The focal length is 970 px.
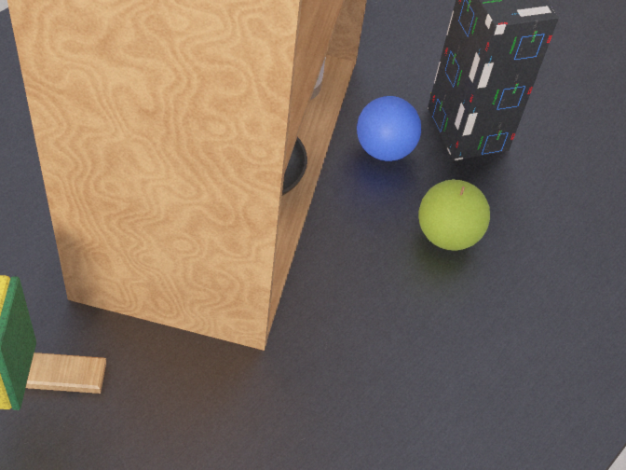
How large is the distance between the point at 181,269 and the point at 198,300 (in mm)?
43

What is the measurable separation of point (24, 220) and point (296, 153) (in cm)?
27.2

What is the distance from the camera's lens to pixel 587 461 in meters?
0.841

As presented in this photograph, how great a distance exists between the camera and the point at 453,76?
99.6 cm

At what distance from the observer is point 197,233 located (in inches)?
30.02

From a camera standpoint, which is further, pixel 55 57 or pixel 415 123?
pixel 415 123

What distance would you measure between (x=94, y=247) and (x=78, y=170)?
0.098 m

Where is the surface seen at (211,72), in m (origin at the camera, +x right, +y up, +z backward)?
(-0.064, 0.103, -0.621)

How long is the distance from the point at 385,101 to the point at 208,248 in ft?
0.995

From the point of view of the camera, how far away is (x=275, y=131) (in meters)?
0.650

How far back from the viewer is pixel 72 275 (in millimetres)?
857

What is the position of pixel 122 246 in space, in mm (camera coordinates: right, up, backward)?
(-156, -10, -802)

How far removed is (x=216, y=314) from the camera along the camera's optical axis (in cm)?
85.0

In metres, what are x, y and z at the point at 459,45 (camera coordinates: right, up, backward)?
(0.146, 0.189, -0.967)

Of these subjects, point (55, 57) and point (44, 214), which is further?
point (44, 214)

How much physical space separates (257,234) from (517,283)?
1.049 ft

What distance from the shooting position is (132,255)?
2.651ft

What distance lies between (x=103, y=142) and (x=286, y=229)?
28.4cm

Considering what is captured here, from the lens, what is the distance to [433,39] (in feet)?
3.768

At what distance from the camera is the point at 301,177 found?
3.137ft
